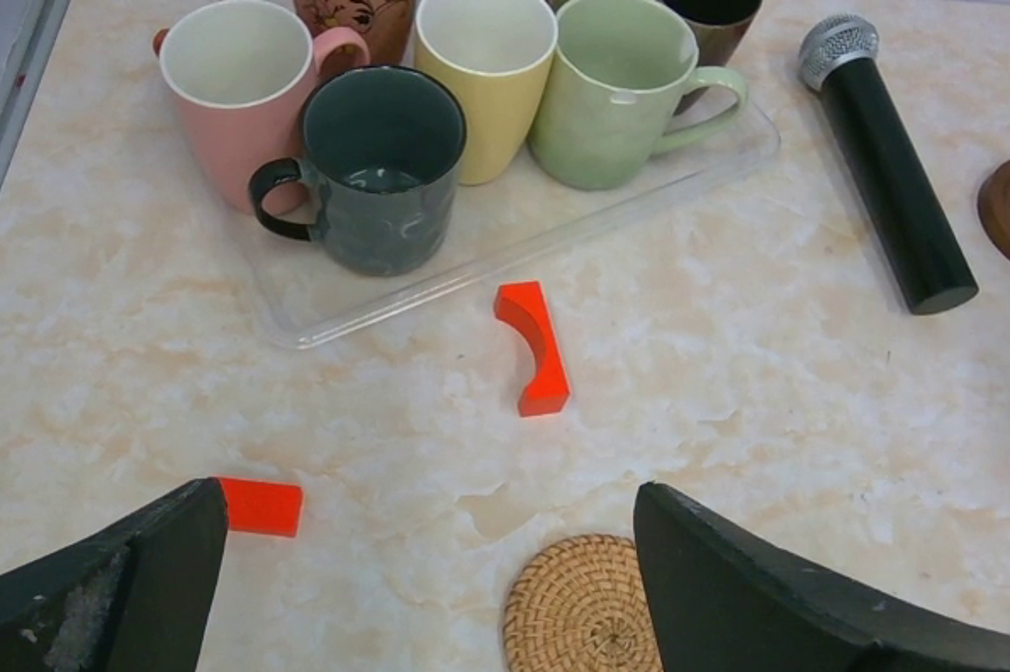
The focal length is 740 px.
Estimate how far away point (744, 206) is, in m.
0.497
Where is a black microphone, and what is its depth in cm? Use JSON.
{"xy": [839, 75], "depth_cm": 51.1}
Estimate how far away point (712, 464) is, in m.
0.418
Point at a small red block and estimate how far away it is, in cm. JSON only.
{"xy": [265, 504], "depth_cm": 38.3}
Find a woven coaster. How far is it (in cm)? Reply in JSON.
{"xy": [579, 645], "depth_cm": 36.8}
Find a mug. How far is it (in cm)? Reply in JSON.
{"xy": [384, 126], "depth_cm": 43.9}
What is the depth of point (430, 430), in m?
0.419
